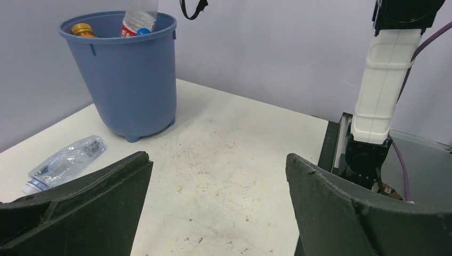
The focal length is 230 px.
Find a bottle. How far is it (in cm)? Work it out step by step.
Location: (140, 17)
Endpoints: (123, 18), (156, 18)
Span in pixels = 156 - 123 = 33 px
Physical span: about 6.9 cm
Distance = focal length * physical span / span in pixels = 230 * 6.9 / 33 = 48.1 cm
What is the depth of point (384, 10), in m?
0.298
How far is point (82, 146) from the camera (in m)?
0.533
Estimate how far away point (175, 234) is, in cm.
41.7
